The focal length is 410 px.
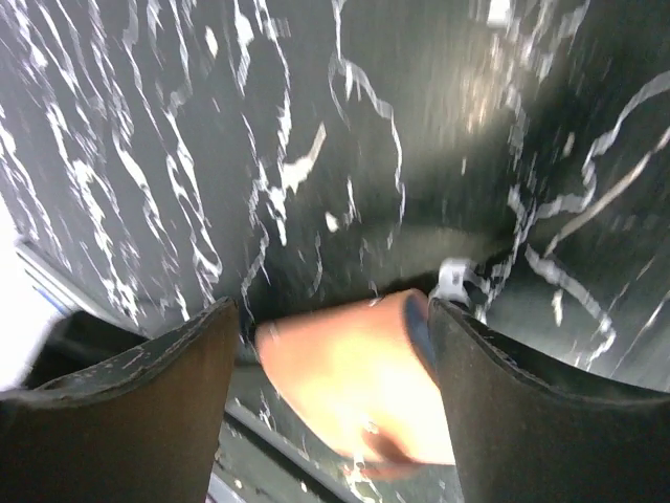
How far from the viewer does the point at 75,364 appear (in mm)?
207

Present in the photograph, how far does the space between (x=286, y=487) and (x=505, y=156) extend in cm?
31.9

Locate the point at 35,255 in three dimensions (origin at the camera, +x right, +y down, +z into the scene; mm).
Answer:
(-382, -1, 509)

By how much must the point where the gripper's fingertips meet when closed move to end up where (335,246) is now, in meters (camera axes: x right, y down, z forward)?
(0.000, -0.023, 0.031)

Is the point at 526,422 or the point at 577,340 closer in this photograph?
the point at 526,422

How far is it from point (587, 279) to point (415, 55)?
0.09 meters

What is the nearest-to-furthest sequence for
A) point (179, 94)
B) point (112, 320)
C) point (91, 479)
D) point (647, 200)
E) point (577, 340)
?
point (91, 479) → point (647, 200) → point (577, 340) → point (179, 94) → point (112, 320)

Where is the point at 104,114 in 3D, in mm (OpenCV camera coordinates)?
(-145, -87, 250)

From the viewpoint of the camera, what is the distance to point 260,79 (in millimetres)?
163

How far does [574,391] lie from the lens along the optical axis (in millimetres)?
67

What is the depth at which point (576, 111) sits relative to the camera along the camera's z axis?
10.5cm

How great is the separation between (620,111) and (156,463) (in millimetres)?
132

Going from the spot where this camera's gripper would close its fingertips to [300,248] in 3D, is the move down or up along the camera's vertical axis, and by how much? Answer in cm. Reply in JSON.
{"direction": "up", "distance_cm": 2.3}

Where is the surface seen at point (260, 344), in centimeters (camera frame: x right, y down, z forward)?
(-4.5, 5.0, 23.4)

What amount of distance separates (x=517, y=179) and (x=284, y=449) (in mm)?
270

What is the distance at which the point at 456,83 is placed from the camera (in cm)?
11.9

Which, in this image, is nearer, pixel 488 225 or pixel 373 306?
pixel 488 225

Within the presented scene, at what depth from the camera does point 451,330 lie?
12.0 cm

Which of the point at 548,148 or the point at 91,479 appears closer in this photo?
the point at 91,479

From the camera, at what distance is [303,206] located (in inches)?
7.13

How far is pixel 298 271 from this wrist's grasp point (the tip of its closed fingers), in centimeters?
5.8

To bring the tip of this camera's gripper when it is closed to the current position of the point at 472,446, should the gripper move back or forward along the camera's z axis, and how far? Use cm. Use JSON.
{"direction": "back", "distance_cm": 4.7}

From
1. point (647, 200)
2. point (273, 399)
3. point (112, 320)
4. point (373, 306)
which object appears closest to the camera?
point (647, 200)

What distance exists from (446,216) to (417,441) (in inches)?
3.84

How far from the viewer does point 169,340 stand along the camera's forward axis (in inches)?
4.01

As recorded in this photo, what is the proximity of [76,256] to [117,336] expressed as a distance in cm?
24.3

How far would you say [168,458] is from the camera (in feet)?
0.28
